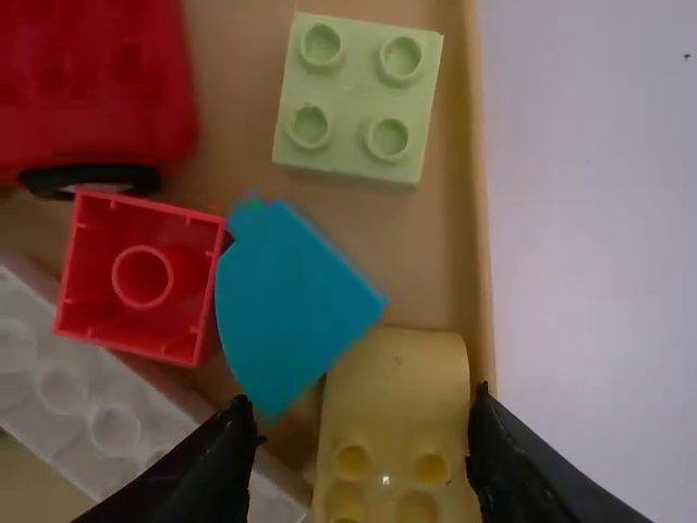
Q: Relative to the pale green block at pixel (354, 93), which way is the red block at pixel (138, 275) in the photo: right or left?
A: left
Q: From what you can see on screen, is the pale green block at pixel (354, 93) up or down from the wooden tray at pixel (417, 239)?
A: up
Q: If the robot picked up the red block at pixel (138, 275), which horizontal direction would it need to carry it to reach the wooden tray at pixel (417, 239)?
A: right
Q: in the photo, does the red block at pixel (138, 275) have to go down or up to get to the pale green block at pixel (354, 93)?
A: up
